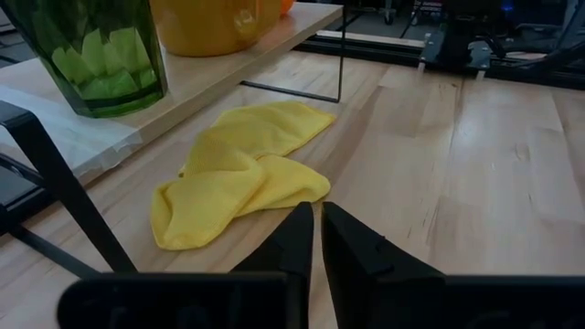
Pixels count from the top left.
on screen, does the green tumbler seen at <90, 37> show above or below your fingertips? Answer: above
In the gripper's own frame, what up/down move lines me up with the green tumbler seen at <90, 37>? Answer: up 6.8 cm
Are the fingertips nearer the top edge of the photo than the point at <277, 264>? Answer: yes
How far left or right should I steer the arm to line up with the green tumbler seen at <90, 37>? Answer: left 12.2 cm
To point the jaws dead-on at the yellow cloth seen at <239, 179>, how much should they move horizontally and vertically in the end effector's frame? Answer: left 6.5 cm; down 5.4 cm
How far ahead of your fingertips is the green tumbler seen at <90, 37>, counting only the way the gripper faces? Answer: about 7.8 cm
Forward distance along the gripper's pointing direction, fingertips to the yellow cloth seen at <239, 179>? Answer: about 17.1 cm
